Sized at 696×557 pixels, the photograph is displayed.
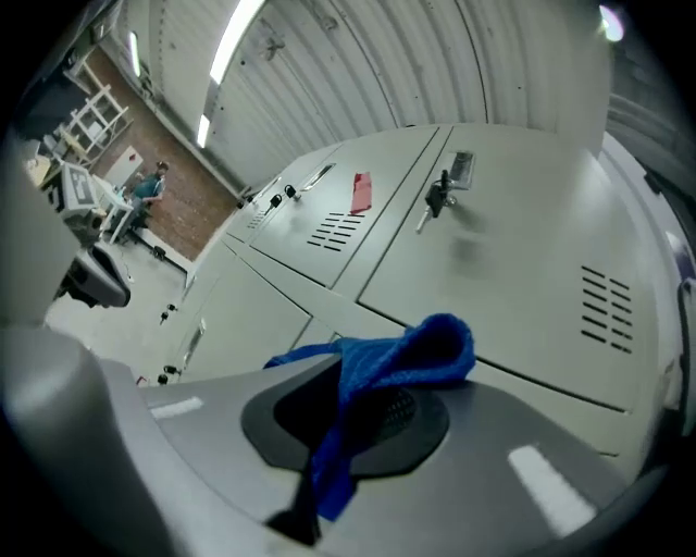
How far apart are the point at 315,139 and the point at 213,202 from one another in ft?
9.150

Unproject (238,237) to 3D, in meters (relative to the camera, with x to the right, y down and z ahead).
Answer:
(-0.288, -0.102, 0.373)

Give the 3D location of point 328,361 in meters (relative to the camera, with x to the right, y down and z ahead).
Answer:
(-0.013, 0.052, 0.094)

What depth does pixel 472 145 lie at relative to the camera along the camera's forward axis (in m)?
0.181

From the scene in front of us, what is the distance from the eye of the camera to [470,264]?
112 millimetres

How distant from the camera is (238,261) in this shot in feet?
0.970

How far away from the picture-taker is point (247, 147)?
6.222 ft

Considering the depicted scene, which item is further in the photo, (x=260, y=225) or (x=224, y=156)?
(x=224, y=156)

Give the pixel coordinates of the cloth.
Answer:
(402,354)

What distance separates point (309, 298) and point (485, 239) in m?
0.173

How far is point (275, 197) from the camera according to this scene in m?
0.283

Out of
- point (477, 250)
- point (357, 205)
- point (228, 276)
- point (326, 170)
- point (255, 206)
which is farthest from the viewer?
point (255, 206)

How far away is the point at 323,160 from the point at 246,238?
0.292 m

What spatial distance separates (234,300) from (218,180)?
13.225ft

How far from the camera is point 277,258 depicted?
0.231 metres

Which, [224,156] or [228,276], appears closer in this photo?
[228,276]

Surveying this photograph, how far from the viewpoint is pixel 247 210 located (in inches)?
18.72

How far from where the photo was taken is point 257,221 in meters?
0.365
